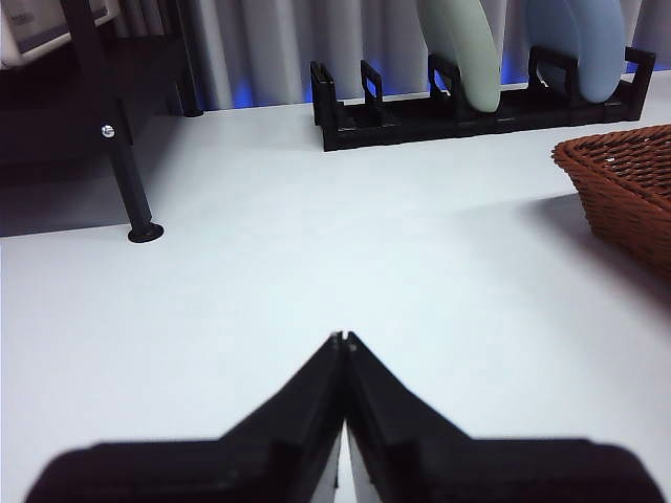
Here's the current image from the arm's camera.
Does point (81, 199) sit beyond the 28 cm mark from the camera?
yes
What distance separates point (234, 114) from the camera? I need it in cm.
70.9 cm
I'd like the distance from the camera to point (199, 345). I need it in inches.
11.5 in
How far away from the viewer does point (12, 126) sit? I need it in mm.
325 mm
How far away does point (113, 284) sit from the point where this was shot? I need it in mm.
351 mm
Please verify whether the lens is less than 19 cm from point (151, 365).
no
